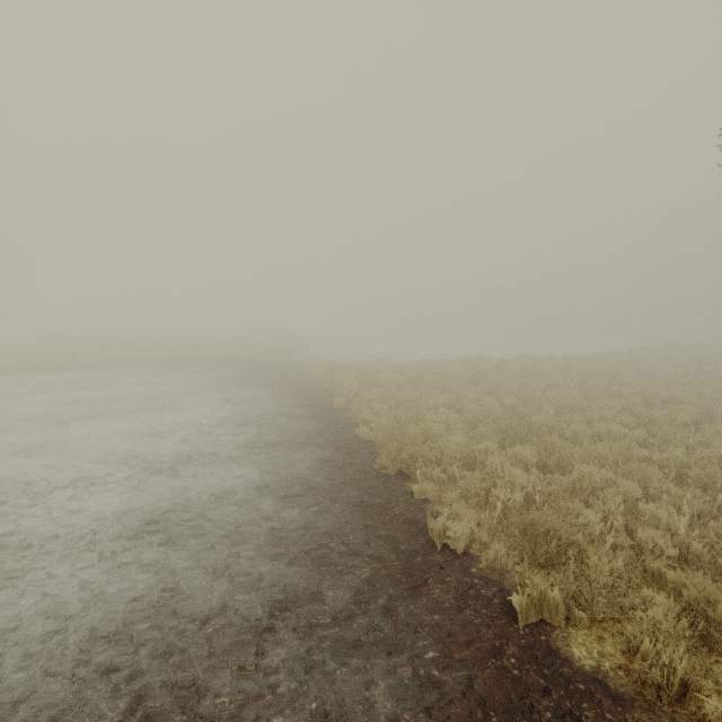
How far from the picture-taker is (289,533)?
4992mm

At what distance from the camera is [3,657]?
3244 mm

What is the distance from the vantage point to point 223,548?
4676mm

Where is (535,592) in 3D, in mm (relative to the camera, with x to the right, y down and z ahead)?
(1708, 2271, 3537)

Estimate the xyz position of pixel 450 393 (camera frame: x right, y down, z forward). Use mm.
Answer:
(3006, 1078, 12102)

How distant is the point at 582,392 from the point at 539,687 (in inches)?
427

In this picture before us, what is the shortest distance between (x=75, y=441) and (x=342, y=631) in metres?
8.32

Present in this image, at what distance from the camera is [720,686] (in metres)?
2.92

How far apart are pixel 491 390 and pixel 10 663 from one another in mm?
11813

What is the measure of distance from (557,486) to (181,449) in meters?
7.40

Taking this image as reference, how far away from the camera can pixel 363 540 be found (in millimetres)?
4820

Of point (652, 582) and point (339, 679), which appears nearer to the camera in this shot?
point (339, 679)

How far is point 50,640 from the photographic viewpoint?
340 cm

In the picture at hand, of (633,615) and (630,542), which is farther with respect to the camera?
(630,542)

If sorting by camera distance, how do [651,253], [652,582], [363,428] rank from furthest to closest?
[651,253], [363,428], [652,582]

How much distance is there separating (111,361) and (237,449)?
52.3ft

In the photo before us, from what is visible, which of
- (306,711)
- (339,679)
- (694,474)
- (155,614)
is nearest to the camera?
(306,711)

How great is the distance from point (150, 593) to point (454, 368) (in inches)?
569

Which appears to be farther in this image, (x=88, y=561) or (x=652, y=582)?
(x=88, y=561)

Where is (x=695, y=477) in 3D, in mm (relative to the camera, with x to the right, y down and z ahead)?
(5523, 1928, 5961)

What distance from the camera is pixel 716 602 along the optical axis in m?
3.46

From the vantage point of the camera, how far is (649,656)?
297 cm
